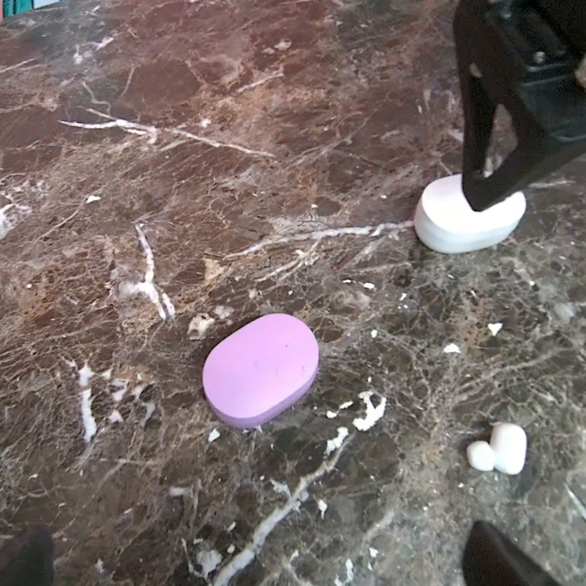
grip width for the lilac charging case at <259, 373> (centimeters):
6
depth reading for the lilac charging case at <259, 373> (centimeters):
21
